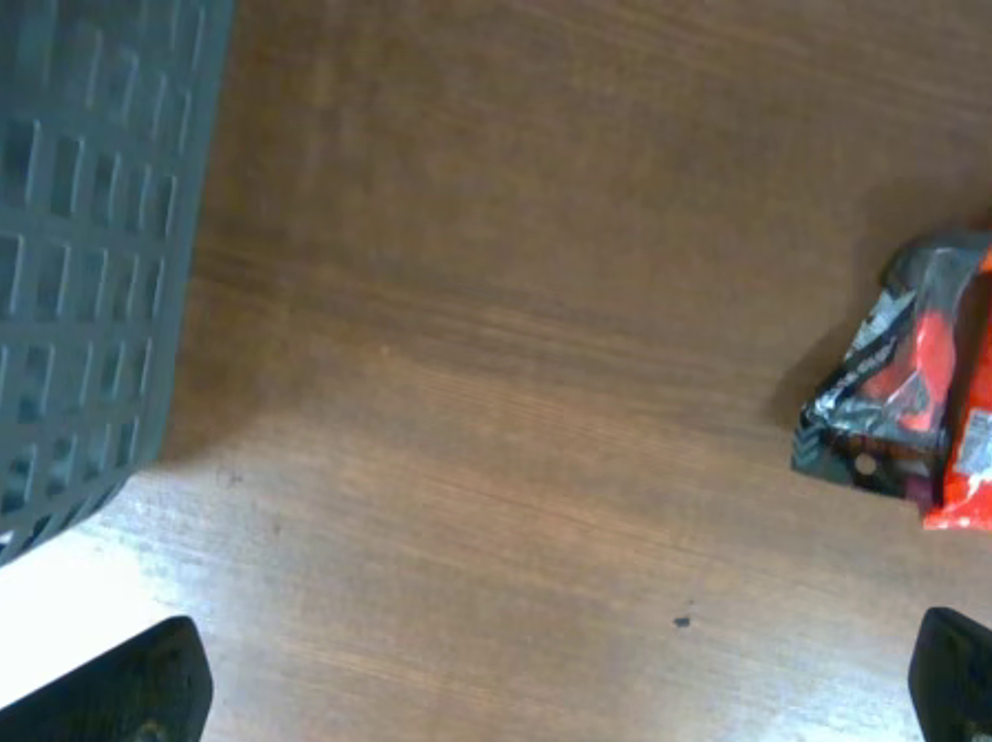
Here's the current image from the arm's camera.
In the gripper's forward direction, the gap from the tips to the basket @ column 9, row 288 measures 0.156 m.
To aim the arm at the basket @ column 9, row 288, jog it 0.184 m to the left and 0.002 m up.
